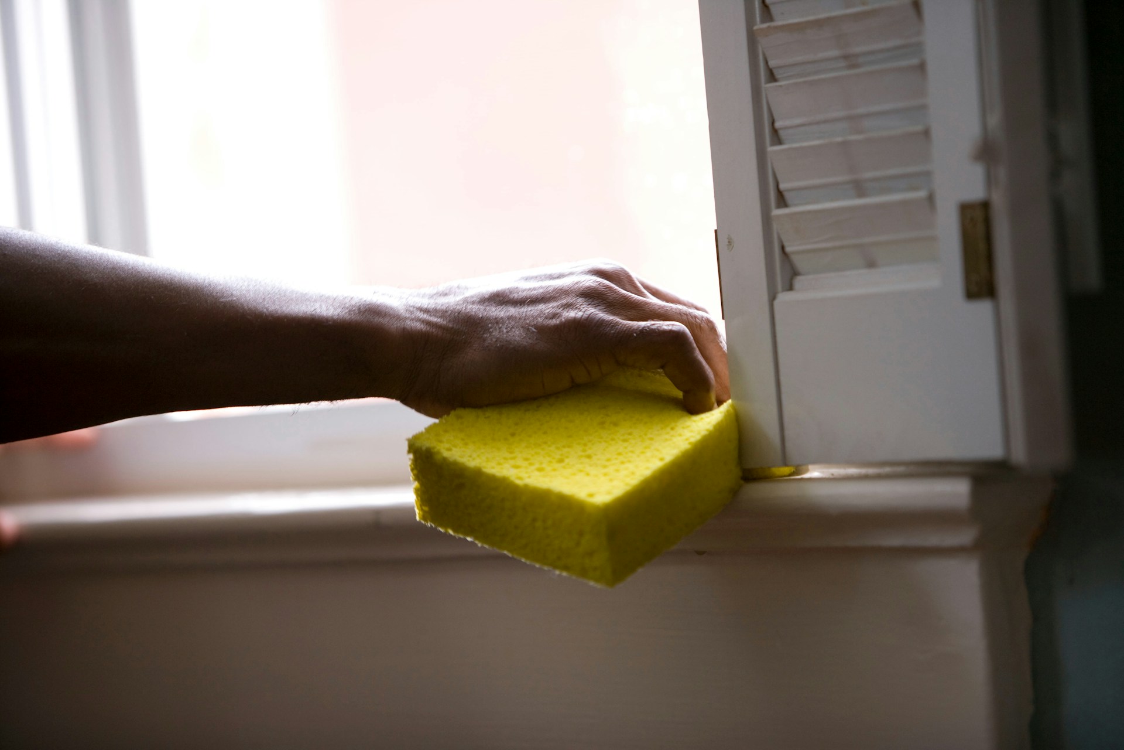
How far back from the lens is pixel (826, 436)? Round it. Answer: 48 cm
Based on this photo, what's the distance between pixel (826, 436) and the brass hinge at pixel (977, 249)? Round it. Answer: 12 cm
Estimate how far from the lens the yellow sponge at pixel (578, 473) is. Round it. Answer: 44 cm
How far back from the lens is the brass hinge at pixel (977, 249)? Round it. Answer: 43 cm
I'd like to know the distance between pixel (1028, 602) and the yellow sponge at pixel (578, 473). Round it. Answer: 27 cm
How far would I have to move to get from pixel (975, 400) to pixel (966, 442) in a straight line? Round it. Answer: 2 cm
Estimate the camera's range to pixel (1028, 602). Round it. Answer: 50 cm
